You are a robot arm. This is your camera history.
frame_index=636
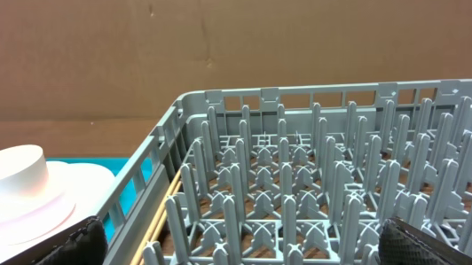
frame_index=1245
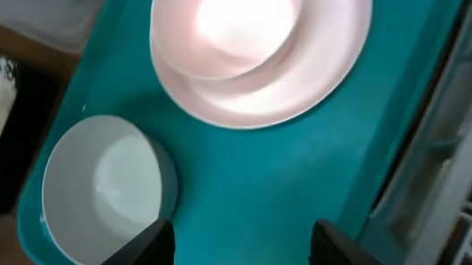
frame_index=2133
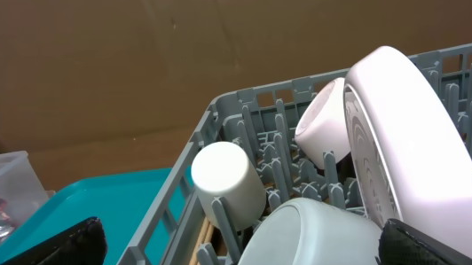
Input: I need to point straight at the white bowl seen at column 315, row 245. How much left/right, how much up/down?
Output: right 0.040 m / down 0.052 m
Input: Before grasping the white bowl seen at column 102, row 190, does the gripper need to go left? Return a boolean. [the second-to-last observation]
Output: true
